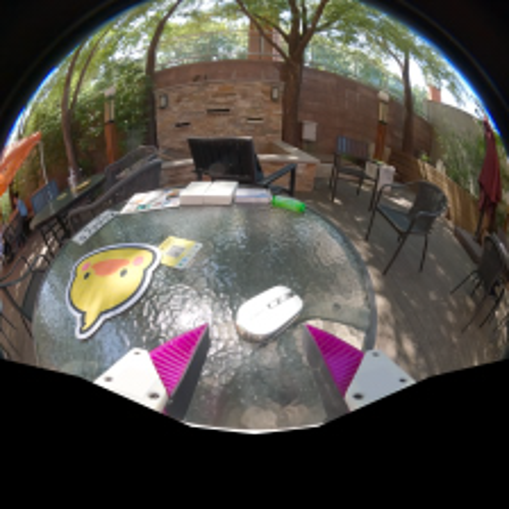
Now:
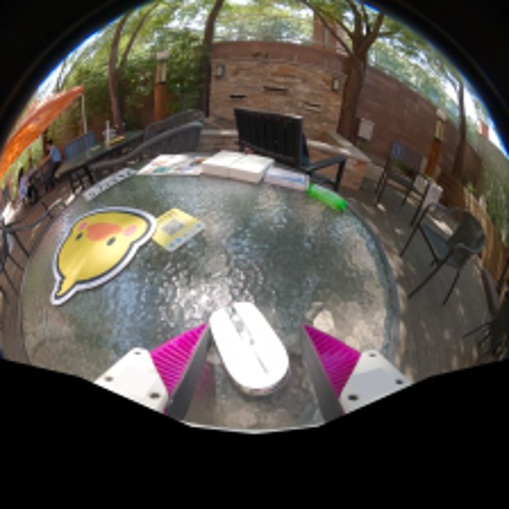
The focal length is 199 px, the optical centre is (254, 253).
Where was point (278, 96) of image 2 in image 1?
[221, 117]
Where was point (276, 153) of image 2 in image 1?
[232, 174]
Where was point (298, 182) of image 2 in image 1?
[263, 197]
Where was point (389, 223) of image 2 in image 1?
[348, 214]
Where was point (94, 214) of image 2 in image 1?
[93, 255]
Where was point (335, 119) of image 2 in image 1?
[278, 128]
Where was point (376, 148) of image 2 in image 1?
[322, 147]
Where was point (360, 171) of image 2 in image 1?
[310, 173]
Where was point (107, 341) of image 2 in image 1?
hidden
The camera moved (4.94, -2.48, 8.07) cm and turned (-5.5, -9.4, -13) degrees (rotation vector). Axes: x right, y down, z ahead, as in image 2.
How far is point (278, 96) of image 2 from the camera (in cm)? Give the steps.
Match in image 1: (221, 117)
Lens distortion: too large to triangulate
Estimated depth ~ 286.0 cm
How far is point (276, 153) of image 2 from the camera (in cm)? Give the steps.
Match in image 1: (232, 174)
Lens distortion: too large to triangulate
Estimated depth ~ 92.0 cm
